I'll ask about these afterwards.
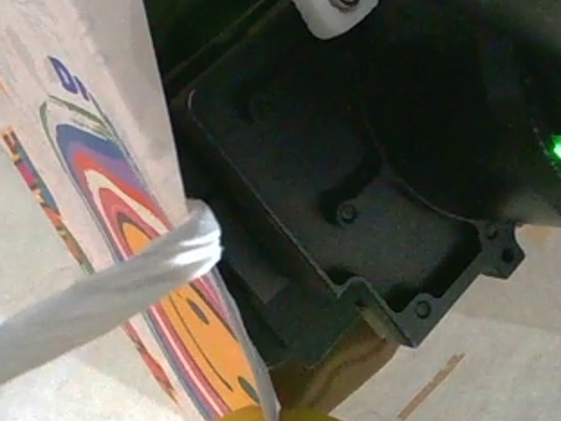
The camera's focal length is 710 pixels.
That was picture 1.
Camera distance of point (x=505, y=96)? 9.2 cm
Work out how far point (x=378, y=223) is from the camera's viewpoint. 12.3 cm
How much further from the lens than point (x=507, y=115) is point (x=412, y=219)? 3.1 cm
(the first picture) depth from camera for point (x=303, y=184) 11.7 cm
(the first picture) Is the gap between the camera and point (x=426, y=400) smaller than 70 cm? Yes
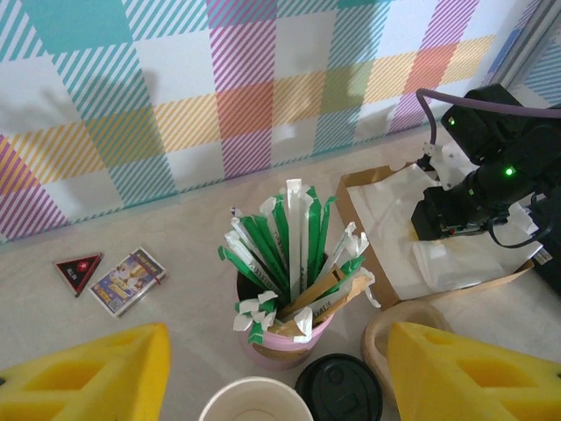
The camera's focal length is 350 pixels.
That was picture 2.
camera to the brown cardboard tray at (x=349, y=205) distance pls 52.9 cm
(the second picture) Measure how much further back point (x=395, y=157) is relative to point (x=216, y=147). 11.0 cm
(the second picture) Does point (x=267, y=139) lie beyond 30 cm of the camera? Yes
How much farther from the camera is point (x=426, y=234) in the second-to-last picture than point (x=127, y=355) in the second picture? 5.6 cm
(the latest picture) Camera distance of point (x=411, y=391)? 8.0 cm
